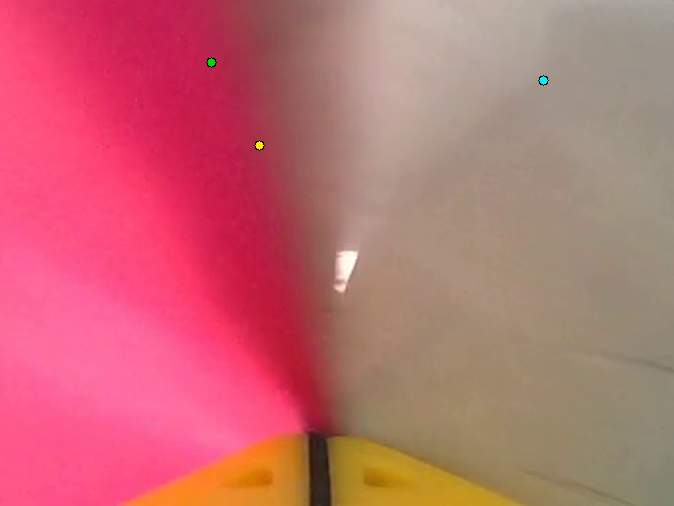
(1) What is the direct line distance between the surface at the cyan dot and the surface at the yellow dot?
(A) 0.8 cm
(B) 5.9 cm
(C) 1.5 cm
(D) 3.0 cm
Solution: D
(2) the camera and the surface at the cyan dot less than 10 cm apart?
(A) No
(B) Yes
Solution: B
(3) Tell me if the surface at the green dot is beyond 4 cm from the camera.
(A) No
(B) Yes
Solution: B
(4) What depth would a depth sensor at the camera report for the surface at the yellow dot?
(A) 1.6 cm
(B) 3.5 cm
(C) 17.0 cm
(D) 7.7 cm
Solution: D
